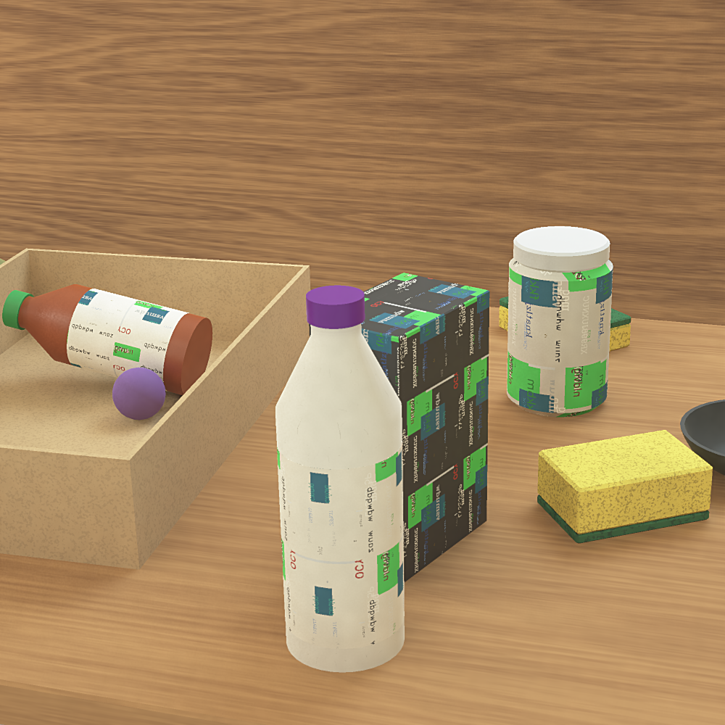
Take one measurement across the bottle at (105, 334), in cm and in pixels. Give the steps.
Physical size ~ 6.2 cm
Endpoints: (95, 371), (116, 295)
Size in the image = sqrt((116 - 95)**2 + (371 - 295)**2) = 79 px
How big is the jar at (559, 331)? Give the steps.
Physical size ~ 14.3 cm
Endpoints: (557, 416), (562, 226)
Size in the image = sqrt((562 - 557)**2 + (416 - 226)**2) = 190 px
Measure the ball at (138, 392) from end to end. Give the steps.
Physical size ~ 3.9 cm
Endpoints: (138, 367), (138, 419)
Size in the image = 419 - 367 = 52 px
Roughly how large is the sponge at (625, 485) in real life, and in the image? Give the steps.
Physical size ~ 11.5 cm
Endpoints: (537, 500), (712, 471)
Size in the image = sqrt((712 - 537)**2 + (500 - 471)**2) = 177 px
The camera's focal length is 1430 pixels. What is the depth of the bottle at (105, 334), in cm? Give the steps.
Distance from the camera = focal length * physical size / size in the image = 1430 * 6.2 / 79 = 112.2 cm
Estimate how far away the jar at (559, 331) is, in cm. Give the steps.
Distance from the camera = focal length * physical size / size in the image = 1430 * 14.3 / 190 = 107.6 cm
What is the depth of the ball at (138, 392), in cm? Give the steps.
Distance from the camera = focal length * physical size / size in the image = 1430 * 3.9 / 52 = 107.2 cm
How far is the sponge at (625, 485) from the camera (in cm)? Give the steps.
Distance from the camera = focal length * physical size / size in the image = 1430 * 11.5 / 177 = 92.9 cm
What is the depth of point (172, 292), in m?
1.232
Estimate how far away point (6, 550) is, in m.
0.903
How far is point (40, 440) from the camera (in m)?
1.054
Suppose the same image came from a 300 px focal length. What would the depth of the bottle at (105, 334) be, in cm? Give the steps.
Distance from the camera = focal length * physical size / size in the image = 300 * 6.2 / 79 = 23.5 cm
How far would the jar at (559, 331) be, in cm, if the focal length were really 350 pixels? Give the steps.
Distance from the camera = focal length * physical size / size in the image = 350 * 14.3 / 190 = 26.3 cm
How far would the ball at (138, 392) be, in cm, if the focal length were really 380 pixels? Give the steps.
Distance from the camera = focal length * physical size / size in the image = 380 * 3.9 / 52 = 28.5 cm
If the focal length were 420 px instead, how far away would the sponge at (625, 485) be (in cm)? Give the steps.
Distance from the camera = focal length * physical size / size in the image = 420 * 11.5 / 177 = 27.3 cm
